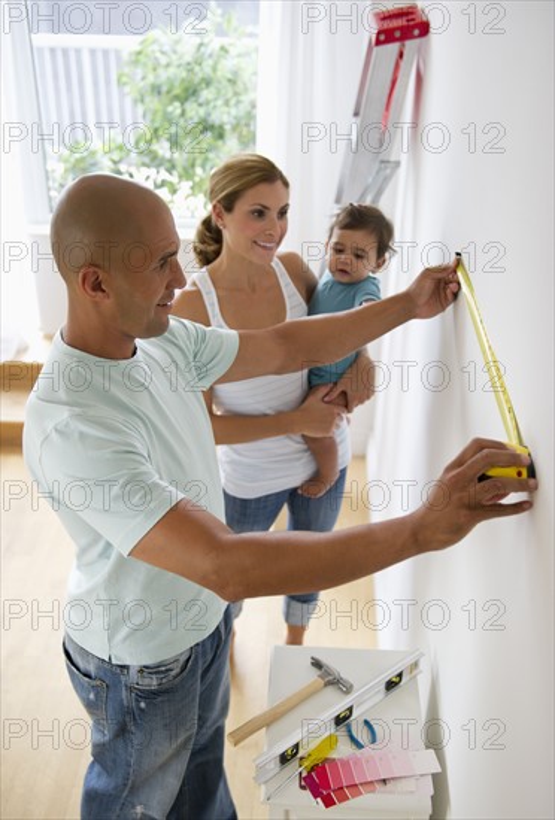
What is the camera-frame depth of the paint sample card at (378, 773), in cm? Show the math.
Edges: (307, 791), (433, 751)
Physical span parallel to the image plane: about 21.1 cm
Apparent span = sqrt((433 - 307)^2 + (791 - 751)^2) = 132 px
Focal length: about 850 px
Distance from the camera = focal length * physical span / apparent span = 850 * 21.1 / 132 = 135.9 cm
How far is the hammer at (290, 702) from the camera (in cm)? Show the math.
Edges: (227, 738), (350, 681)
Physical span parallel to the image plane: about 24.2 cm
Apparent span = sqrt((350 - 227)^2 + (738 - 681)^2) = 136 px
Distance from the camera = focal length * physical span / apparent span = 850 * 24.2 / 136 = 151.2 cm
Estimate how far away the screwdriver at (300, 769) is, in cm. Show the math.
Edges: (264, 793), (338, 739)
Physical span parallel to the image plane: about 14.9 cm
Apparent span = sqrt((338 - 264)^2 + (793 - 739)^2) = 92 px
Distance from the camera = focal length * physical span / apparent span = 850 * 14.9 / 92 = 137.7 cm
